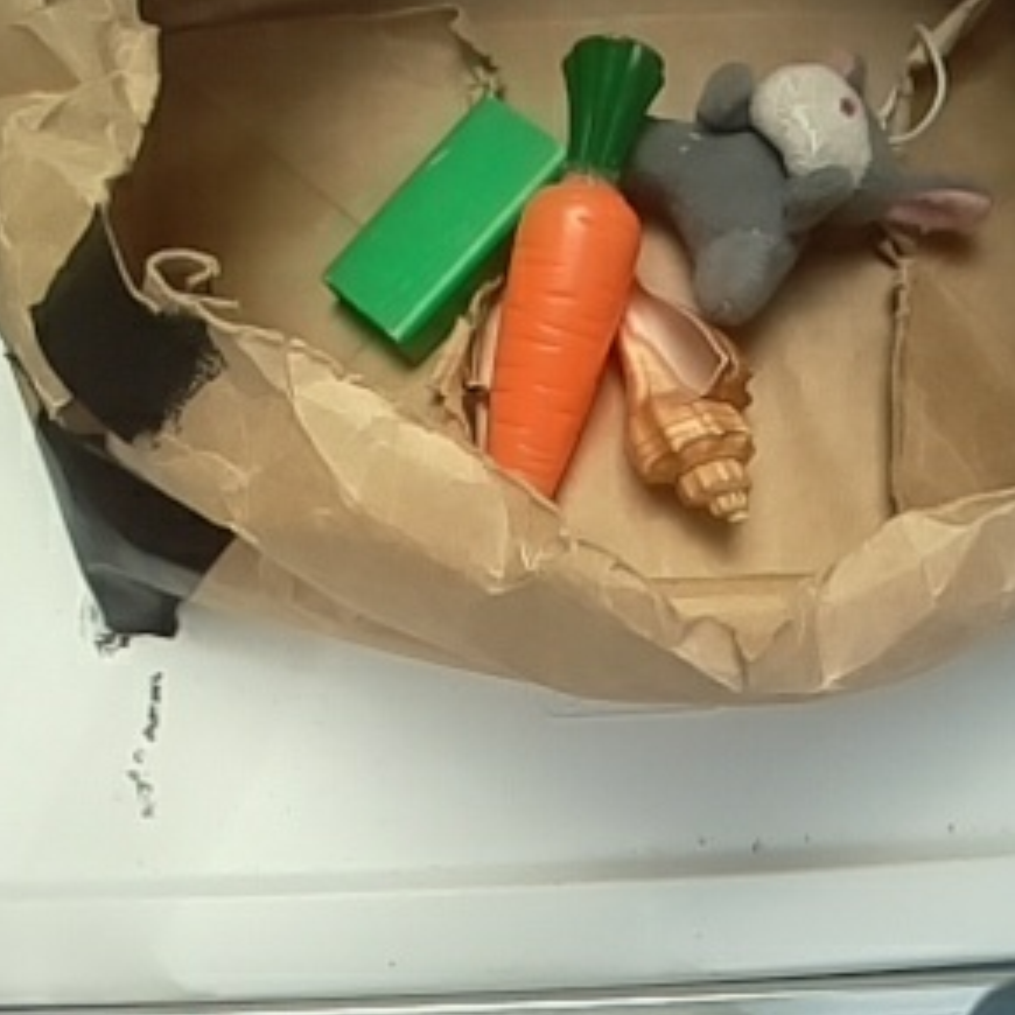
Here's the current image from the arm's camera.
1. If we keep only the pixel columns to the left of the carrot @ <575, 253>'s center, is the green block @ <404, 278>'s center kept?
yes
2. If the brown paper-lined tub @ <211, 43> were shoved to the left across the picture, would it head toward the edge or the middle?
the edge
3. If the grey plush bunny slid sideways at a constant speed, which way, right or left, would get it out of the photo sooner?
right
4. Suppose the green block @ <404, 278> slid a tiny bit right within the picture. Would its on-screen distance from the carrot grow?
no
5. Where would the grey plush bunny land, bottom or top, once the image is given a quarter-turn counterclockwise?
top
